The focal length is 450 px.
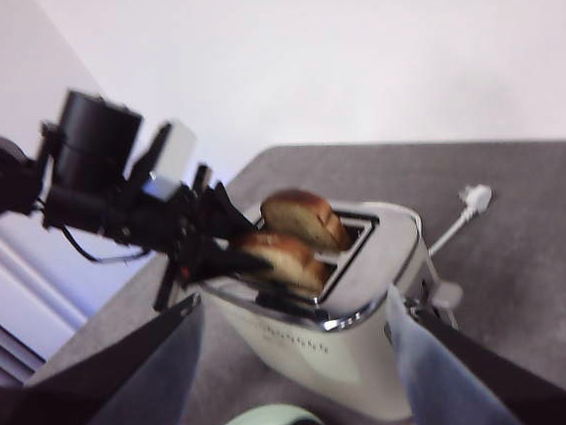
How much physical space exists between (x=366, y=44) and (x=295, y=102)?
256 millimetres

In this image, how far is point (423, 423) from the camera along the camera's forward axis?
89 millimetres

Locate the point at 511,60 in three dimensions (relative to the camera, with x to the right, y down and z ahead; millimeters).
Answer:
(344, -230, 668)

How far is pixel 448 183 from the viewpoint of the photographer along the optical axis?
2.423 ft

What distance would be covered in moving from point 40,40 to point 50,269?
705 mm

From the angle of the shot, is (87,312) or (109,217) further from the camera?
(87,312)

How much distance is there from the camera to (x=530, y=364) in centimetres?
45.3

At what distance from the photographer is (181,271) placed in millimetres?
410

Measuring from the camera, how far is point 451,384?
0.080 meters

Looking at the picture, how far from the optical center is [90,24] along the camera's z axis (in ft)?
4.290

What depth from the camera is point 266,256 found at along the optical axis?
425mm

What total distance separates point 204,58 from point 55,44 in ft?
2.045

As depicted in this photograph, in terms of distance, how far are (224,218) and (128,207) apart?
10.2 cm

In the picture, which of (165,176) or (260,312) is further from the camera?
(260,312)

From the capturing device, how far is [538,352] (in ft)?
1.507

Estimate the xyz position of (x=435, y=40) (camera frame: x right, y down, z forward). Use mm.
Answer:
(246, -279, 722)

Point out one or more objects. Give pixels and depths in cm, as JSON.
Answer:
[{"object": "toaster", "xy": [321, 358], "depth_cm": 42.1}]

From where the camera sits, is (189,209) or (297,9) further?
(297,9)
